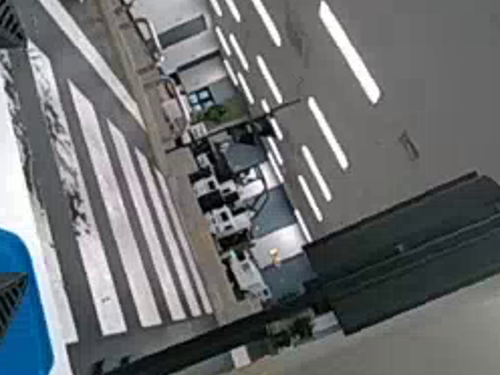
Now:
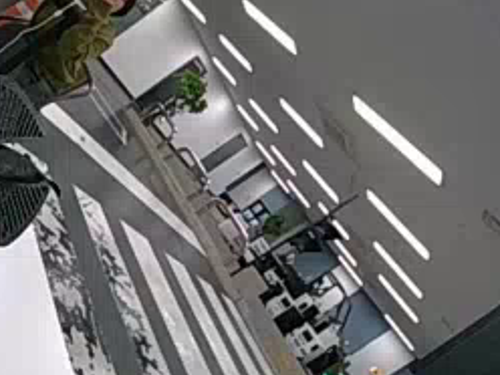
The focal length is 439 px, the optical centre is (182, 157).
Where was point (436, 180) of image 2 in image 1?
[373, 98]
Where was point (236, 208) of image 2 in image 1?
[183, 90]
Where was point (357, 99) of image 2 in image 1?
[325, 6]
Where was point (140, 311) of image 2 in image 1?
[76, 169]
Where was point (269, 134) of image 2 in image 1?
[230, 21]
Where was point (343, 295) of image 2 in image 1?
[264, 188]
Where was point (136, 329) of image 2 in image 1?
[70, 184]
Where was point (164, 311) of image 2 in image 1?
[99, 173]
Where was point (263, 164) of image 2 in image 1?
[218, 51]
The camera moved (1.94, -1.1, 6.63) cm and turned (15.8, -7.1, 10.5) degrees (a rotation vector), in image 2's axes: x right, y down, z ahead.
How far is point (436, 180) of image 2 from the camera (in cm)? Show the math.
In image 1: (373, 98)
Lens distortion: small
Corrected for the turn = (373, 98) rotated by (-15.8, 7.1, -10.5) degrees = (436, 178)
Parallax in y = 178 - 180 = -2 px, too small to triangulate
Estimated depth: about 421.6 cm
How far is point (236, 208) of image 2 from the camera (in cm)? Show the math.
In image 1: (183, 90)
Lens distortion: small
Corrected for the turn = (183, 90) rotated by (-15.8, 7.1, -10.5) degrees = (236, 207)
Parallax in y = 207 - 208 = -1 px, too small to triangulate
Estimated depth: about 814.5 cm
